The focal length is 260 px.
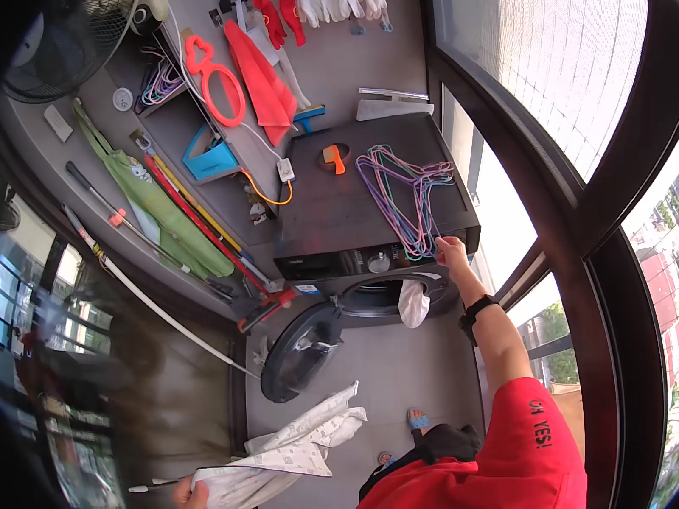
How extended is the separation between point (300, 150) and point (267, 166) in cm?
16.1

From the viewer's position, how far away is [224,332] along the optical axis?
1458mm

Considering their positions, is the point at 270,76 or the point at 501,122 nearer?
the point at 501,122

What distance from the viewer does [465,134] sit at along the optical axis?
1.01m

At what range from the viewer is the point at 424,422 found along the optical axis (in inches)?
42.50

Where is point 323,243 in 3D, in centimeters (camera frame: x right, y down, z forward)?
(-4.5, -2.9, 72.2)

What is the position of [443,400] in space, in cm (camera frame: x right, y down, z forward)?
(56.7, 84.3, 123.7)

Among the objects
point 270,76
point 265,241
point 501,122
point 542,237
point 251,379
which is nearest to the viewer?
point 542,237

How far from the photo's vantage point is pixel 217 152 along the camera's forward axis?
0.65 meters

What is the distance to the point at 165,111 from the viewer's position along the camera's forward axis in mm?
549

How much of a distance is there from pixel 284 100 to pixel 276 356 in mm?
847

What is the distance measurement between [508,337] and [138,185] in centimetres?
102.0

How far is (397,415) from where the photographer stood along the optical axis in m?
1.19

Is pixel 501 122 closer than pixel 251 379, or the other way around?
pixel 501 122

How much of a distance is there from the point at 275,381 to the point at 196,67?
0.97 meters

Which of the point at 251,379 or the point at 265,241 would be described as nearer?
the point at 265,241

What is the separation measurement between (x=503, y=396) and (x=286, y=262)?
0.63 m

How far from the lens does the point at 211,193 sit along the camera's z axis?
859mm

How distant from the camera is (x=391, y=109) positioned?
0.92 meters

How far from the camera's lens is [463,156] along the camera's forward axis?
3.612 ft

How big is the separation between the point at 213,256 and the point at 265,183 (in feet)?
1.20

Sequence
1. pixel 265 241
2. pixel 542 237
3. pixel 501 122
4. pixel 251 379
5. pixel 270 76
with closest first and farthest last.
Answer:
1. pixel 542 237
2. pixel 501 122
3. pixel 270 76
4. pixel 265 241
5. pixel 251 379

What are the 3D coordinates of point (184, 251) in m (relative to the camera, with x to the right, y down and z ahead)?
(-0.644, -0.005, 0.941)
